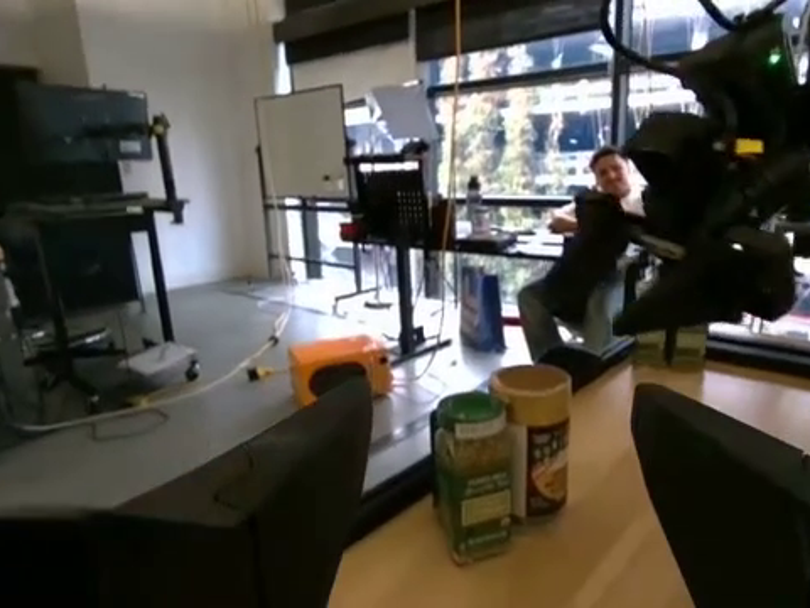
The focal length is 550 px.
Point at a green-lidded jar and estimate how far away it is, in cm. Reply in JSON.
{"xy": [471, 445], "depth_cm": 34.5}
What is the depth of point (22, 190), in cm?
280.6
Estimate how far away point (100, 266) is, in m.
3.209
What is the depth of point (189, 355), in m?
2.982
